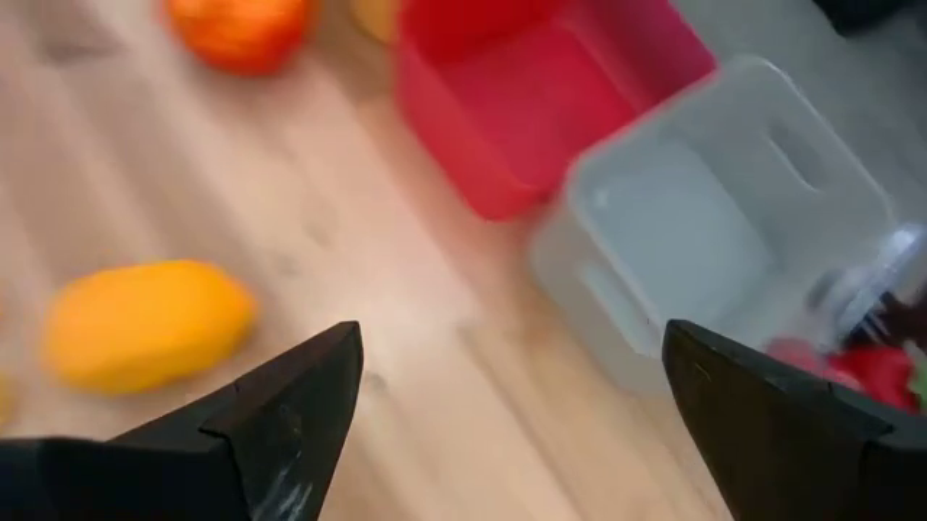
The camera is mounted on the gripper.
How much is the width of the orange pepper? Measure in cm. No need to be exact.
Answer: 5 centimeters
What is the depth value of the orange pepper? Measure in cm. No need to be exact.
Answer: 18 centimeters
